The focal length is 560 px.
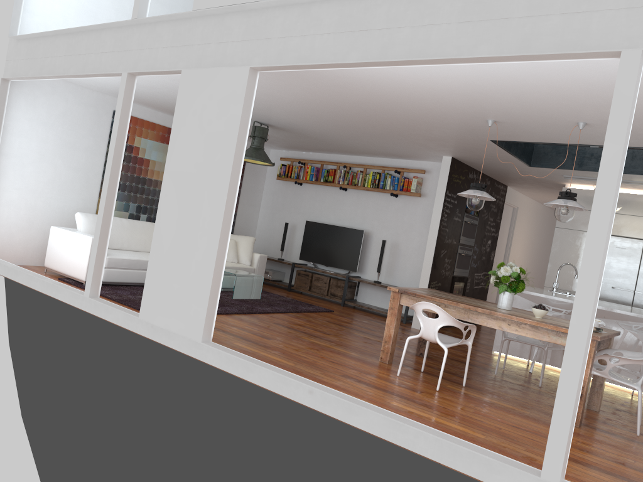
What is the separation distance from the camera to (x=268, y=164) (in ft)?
26.5

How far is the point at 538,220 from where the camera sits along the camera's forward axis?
460 inches

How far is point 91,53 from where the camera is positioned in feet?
18.5

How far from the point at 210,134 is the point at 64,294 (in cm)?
247

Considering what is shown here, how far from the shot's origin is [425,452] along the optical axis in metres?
3.16

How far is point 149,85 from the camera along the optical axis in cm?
673

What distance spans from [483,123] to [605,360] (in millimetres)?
2520

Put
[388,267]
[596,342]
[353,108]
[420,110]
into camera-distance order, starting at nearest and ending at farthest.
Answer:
[596,342] → [420,110] → [353,108] → [388,267]

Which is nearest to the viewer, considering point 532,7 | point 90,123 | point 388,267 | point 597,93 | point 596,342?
point 532,7

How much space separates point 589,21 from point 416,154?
5423mm

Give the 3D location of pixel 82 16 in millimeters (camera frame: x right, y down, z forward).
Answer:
(-3196, -3012, 7450)

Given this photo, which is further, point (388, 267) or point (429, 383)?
point (388, 267)

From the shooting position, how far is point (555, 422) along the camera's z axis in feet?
8.79

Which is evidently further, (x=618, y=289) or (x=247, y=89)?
(x=618, y=289)

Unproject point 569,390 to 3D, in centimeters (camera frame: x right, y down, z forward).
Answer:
(118, 71, 265)

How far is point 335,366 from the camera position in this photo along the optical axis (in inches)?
192

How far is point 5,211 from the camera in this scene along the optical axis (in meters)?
7.07

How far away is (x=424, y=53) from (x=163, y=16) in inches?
102

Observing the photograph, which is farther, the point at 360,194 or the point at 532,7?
the point at 360,194

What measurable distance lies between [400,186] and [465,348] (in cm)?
290

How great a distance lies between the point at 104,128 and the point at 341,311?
4333 millimetres

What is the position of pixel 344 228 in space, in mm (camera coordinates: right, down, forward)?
(383, -205, 9310)

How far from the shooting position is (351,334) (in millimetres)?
6621
